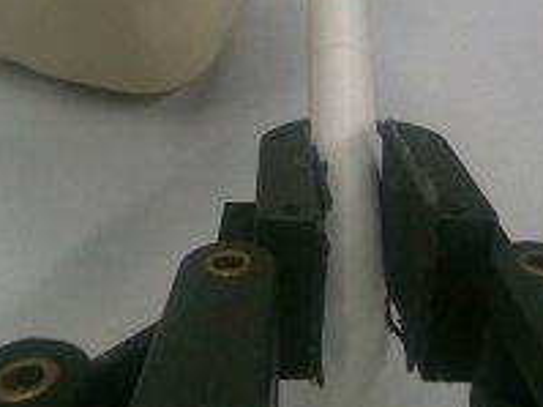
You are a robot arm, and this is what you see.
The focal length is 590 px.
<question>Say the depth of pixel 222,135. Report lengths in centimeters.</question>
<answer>It's roughly 15.1 cm from the lens.</answer>
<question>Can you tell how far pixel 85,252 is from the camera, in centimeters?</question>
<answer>I'd say 13.2 cm.</answer>
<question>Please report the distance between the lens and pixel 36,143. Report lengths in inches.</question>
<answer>Roughly 5.7 in.</answer>
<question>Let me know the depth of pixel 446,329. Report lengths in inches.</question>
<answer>3.2 in, roughly.</answer>
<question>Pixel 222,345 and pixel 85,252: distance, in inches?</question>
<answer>Close to 3.1 in.</answer>
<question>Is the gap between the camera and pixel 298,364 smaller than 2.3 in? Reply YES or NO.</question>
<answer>NO</answer>
